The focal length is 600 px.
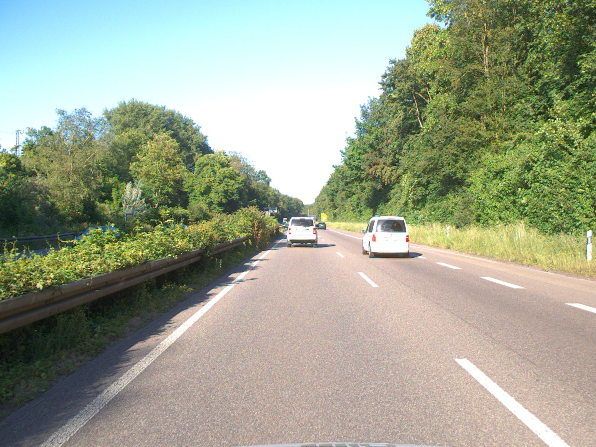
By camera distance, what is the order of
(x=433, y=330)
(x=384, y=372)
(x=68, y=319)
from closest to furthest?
(x=384, y=372) → (x=68, y=319) → (x=433, y=330)

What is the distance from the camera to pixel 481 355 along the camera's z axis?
6.93m

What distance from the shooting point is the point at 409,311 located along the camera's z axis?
34.4 feet

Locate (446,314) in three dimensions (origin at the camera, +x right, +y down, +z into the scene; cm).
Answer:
(250, 147, 1007)

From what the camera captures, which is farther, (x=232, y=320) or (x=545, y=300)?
(x=545, y=300)

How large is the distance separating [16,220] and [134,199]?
3463 cm

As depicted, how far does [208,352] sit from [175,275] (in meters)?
7.78

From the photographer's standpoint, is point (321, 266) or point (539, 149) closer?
point (321, 266)

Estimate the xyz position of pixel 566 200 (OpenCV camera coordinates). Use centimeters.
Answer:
(1156, -96, 2559)

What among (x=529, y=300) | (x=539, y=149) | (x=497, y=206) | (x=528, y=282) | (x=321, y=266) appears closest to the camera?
(x=529, y=300)

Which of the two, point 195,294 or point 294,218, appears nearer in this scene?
point 195,294

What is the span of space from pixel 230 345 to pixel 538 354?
372 centimetres

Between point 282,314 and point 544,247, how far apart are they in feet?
51.3

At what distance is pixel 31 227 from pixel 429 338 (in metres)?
40.7

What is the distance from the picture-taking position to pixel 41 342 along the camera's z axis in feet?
21.5

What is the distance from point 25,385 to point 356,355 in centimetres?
344

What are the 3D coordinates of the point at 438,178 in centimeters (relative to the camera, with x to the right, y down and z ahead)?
(1090, -330, 4628)

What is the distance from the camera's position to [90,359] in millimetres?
6694

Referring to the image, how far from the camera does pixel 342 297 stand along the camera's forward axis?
40.8 ft

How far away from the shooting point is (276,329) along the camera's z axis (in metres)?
8.55

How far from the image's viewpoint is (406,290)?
44.7 feet

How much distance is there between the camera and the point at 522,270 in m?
19.4

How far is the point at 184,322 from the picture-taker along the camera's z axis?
9131mm
